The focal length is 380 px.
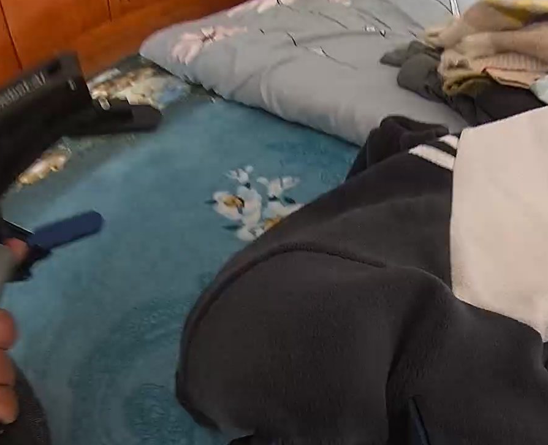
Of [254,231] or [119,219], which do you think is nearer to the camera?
[254,231]

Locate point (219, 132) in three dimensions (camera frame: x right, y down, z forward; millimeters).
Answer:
(-78, -126, 514)

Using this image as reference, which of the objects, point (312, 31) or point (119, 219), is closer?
point (119, 219)

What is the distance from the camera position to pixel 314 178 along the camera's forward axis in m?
0.410

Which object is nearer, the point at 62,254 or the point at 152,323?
the point at 152,323

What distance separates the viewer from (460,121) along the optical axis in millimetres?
396

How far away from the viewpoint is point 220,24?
71.8 cm

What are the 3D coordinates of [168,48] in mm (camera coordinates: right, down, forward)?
(-216, -350, 671)

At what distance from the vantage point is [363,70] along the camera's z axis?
517 mm

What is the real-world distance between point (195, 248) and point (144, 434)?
0.590 ft

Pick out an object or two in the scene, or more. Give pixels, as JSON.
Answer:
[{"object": "white panel", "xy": [469, 269]}]

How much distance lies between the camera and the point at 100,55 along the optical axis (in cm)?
85.8

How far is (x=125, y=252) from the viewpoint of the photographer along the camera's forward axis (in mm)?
375

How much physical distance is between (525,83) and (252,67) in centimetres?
37.0

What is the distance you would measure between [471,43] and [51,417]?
571 millimetres

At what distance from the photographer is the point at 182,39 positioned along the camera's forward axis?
2.166 ft

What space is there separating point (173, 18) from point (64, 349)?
37.51 inches

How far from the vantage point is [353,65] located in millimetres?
531
